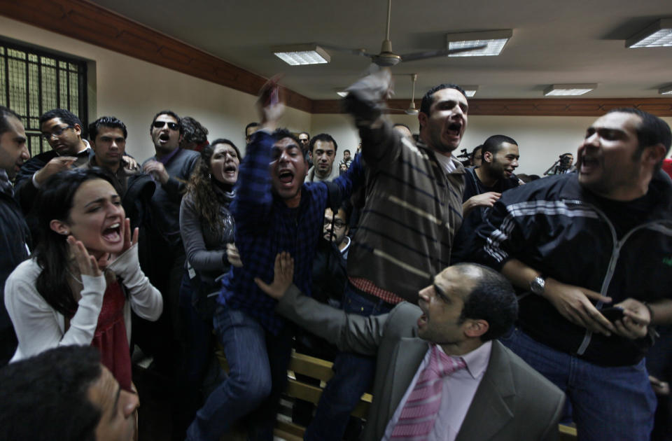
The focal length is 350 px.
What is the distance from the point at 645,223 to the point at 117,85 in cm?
530

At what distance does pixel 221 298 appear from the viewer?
5.04 feet

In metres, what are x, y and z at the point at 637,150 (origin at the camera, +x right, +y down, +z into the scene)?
(0.95, -0.22, 1.09)

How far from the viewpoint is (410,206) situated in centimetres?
133

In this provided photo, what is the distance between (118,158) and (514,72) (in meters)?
7.05

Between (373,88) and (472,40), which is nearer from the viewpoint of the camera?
(373,88)

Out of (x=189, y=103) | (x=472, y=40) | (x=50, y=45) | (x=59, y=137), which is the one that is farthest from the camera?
(x=189, y=103)

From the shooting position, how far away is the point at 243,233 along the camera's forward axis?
1403 mm

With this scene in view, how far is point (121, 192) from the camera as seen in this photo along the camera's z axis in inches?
85.3

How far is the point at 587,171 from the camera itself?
3.85ft

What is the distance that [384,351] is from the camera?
1.30 metres

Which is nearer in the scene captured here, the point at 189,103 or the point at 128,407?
the point at 128,407

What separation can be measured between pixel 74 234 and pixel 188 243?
0.58m

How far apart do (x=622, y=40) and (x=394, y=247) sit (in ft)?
18.7

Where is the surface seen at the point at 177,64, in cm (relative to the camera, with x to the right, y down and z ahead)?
(-248, -244, 543)

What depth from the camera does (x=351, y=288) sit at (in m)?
1.44

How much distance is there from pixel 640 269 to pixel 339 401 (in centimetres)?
115

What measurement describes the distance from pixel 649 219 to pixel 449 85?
0.89m

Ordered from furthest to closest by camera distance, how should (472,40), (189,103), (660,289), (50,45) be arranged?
(189,103)
(472,40)
(50,45)
(660,289)

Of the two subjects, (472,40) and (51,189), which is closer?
(51,189)

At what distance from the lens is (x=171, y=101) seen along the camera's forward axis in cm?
538

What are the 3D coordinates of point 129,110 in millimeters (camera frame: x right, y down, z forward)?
(-2743, -1462, 4602)

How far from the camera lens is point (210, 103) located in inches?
249
